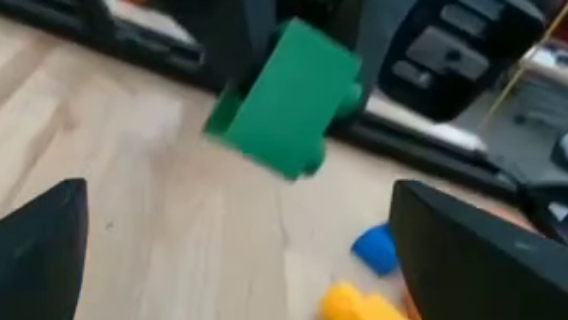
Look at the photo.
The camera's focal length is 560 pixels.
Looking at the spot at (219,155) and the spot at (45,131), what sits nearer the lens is the spot at (45,131).
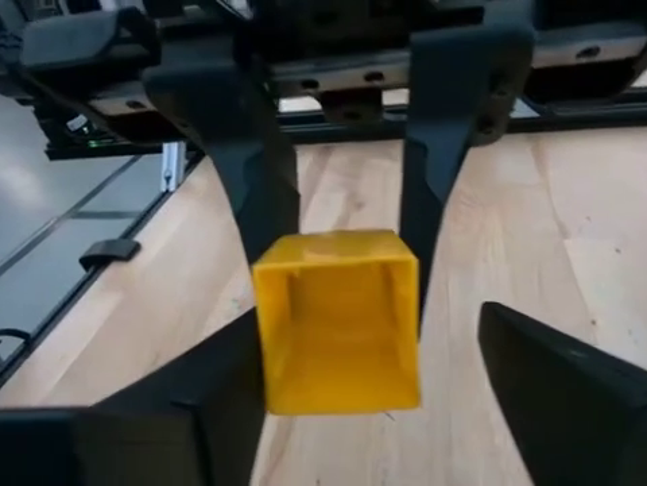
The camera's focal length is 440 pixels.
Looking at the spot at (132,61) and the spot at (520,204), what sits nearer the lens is the spot at (132,61).
